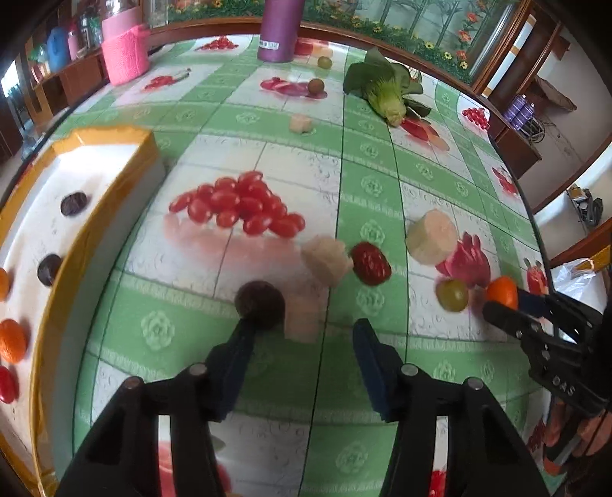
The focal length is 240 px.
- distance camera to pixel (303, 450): 10.1 cm.
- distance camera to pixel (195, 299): 12.5 cm.
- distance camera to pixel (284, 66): 27.7 cm.
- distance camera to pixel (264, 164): 17.3 cm.
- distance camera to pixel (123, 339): 10.5 cm.
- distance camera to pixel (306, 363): 12.3 cm.
